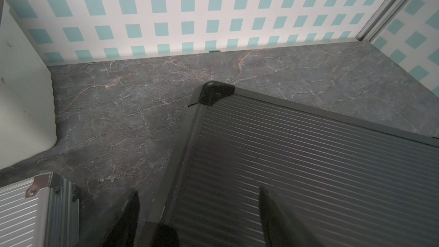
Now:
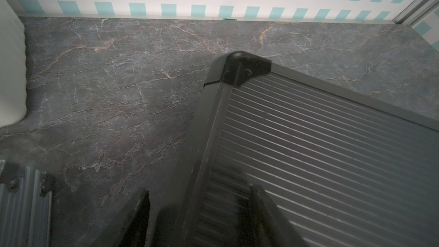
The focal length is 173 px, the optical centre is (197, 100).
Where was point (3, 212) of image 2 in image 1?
[53, 207]
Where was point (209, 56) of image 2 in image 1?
[197, 83]
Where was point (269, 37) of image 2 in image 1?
[246, 63]
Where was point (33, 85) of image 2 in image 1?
[60, 119]
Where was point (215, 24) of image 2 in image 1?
[202, 57]
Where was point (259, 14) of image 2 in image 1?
[239, 44]
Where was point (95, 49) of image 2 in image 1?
[106, 86]
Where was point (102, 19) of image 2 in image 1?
[110, 62]
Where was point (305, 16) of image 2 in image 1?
[278, 41]
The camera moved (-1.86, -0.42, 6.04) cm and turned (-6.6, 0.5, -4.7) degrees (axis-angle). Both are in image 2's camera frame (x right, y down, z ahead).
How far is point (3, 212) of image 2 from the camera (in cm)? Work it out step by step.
Match in image 1: (53, 207)
Lens distortion: small, but non-square pixels can throw off triangulation
Estimated depth ≈ 11.5 cm
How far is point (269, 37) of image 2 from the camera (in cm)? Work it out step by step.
Match in image 1: (246, 63)
Lens distortion: small
Without the rotation = (246, 63) rotated by (6.6, -0.5, 4.7) degrees = (250, 46)
Parallax in x = 250 − 269 = -19 px
Pixels from centre = 250 − 197 = 53 px
Depth = (focal length × move right − pixels from centre × move ahead) / parallax = (173 × (-1.86) − 53 × 6.04) / (-19) = (-321.78 − 320.12) / (-19) = -641.9 / (-19) = 33.8 cm
